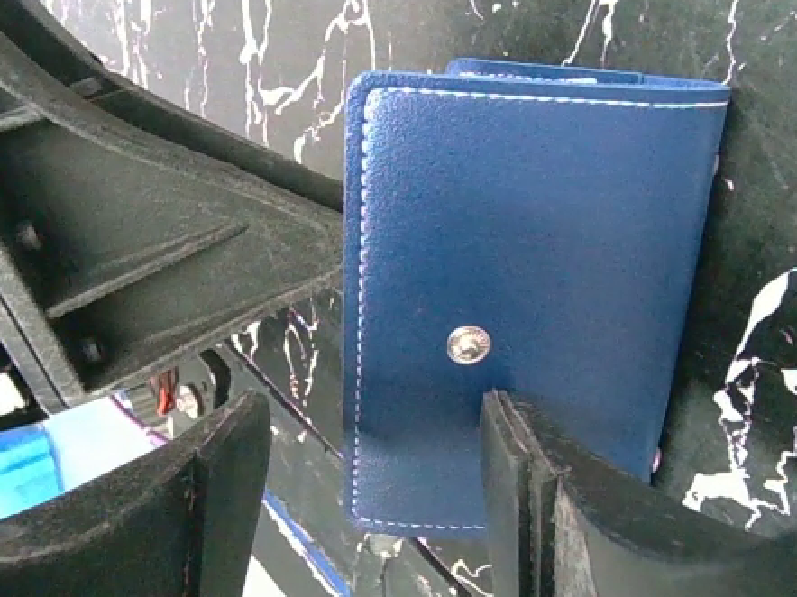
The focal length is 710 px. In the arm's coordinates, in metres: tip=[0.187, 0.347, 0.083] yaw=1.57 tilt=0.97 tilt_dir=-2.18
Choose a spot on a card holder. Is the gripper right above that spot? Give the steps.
Card holder: pixel (525, 208)
Going straight down, the gripper lands at: (384, 398)
Error right in the image ≈ 0.018 m
Error up in the image ≈ 0.042 m
Image right, in the arm's axes = (cos(yaw), sin(yaw)) = (cos(1.57), sin(1.57)) = (0.001, 1.000)
Image up, in the arm's axes = (-sin(yaw), cos(yaw)) = (-1.000, 0.001)
Move = error right × image right + error up × image up = 0.018 × (0.001, 1.000) + 0.042 × (-1.000, 0.001) = (-0.042, 0.018) m
New position = tip + move = (0.187, 0.347) + (-0.042, 0.018) = (0.145, 0.365) m
Distance to move = √((-0.042)² + 0.018²) = 0.046 m
Lined up (within 0.02 m)? 0.046 ≥ 0.02, so no
